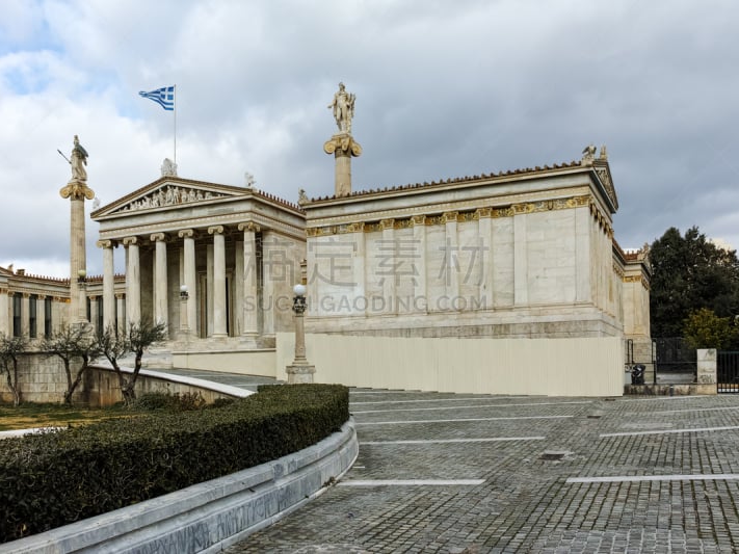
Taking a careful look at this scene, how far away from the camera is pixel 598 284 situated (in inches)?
1388

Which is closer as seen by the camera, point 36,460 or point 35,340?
point 36,460

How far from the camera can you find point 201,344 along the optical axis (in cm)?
4281

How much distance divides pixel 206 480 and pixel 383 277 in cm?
2953

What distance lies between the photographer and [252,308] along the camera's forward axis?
43.0 metres

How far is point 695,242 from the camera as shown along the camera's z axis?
249 feet

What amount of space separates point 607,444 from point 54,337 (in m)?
26.6

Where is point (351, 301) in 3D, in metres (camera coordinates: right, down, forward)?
(-0.96, 1.35, 37.96)

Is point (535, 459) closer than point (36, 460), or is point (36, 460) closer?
point (36, 460)

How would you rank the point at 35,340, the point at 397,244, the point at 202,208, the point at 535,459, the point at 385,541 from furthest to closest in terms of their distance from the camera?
the point at 35,340, the point at 202,208, the point at 397,244, the point at 535,459, the point at 385,541

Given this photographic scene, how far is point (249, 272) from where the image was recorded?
143ft

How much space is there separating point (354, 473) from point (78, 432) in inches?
215

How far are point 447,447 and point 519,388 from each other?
47.7 ft

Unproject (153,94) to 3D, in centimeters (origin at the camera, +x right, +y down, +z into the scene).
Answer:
(-1391, -1177, 4491)

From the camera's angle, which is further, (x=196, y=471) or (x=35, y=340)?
(x=35, y=340)

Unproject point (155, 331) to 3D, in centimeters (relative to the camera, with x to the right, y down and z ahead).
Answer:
(-891, 225, 2903)

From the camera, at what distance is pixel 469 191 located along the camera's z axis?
35.5 metres

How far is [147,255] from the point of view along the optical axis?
164 ft

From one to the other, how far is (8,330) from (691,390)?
5714 centimetres

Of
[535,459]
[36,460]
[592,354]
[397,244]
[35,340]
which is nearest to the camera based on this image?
[36,460]

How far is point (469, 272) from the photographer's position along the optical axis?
3563 centimetres

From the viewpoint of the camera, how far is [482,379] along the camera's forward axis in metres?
28.9

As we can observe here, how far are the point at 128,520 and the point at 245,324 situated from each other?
122ft
